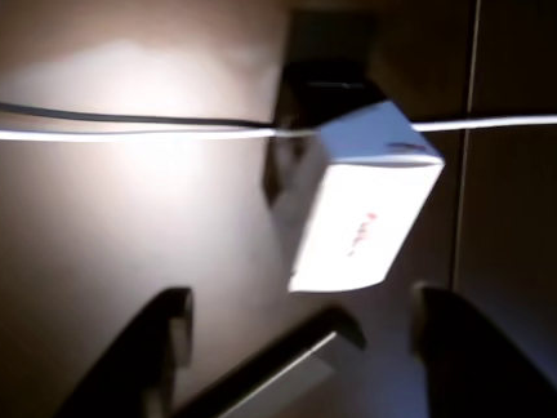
The depth of the point at x=351, y=54 is 0.165 m.
Going straight from the point at x=504, y=119 to the point at x=351, y=54 covers 0.094 m.
From the lens, the point at x=478, y=114 is about 0.189 m away.
The z-distance from the camera to the point at x=252, y=123 is 0.172 m.
Of the point at x=504, y=119 and the point at x=344, y=13, the one farther from the camera is the point at x=504, y=119.
A string stretched from the point at x=478, y=114 to the point at x=303, y=61 would measure 0.100 m.
Relative to the camera, the point at x=303, y=61 sits at a depth of 0.163 m.
